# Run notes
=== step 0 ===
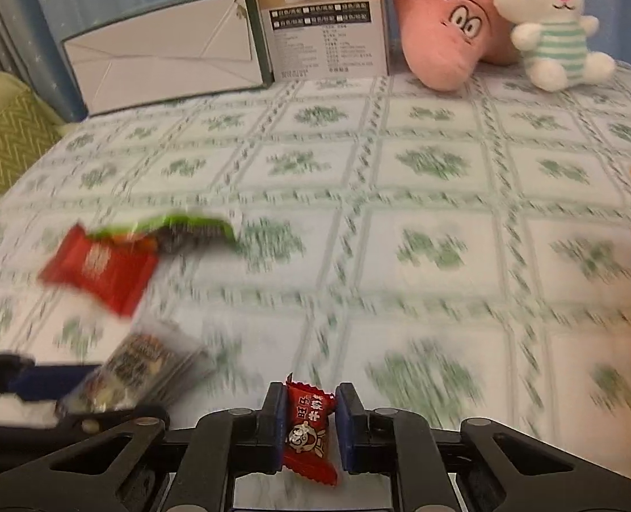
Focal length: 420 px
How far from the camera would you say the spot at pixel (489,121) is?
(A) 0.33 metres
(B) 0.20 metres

A

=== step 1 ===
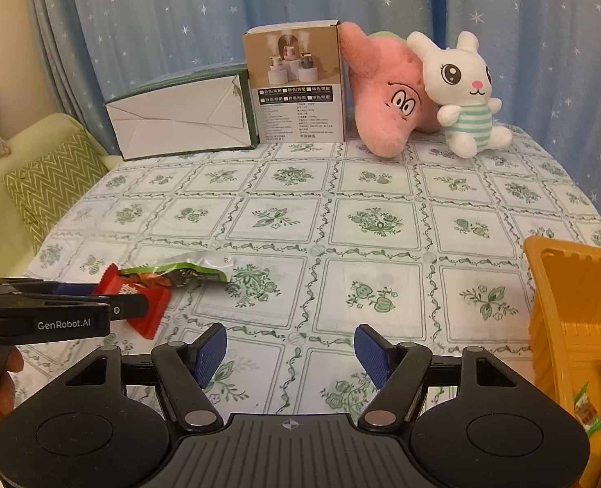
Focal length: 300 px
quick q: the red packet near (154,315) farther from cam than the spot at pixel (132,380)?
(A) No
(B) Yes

B

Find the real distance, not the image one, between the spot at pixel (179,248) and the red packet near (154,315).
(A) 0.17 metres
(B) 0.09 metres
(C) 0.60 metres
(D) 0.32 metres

B

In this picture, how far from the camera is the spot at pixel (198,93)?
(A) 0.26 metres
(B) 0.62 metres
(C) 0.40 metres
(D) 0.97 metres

C

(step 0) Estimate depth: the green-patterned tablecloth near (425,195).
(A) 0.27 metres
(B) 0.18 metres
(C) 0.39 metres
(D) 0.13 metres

A

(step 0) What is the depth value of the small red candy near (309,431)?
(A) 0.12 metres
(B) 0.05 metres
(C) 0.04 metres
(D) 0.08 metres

A

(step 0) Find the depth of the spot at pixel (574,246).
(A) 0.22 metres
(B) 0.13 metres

A

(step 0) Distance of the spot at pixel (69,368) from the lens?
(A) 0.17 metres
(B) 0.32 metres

A

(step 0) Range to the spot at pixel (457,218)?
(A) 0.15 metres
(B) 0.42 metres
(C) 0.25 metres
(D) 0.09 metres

C

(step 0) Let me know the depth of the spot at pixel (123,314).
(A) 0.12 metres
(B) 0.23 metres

B

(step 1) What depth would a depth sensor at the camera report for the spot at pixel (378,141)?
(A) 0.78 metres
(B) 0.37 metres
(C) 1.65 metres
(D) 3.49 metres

B

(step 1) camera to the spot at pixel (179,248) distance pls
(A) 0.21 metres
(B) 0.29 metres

B

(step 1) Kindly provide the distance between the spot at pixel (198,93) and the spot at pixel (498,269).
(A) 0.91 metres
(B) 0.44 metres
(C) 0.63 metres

B

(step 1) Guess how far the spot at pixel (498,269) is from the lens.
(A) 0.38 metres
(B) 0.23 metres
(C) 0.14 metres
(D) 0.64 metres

B

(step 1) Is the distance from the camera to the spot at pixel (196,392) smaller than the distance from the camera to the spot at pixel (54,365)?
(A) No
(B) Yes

B

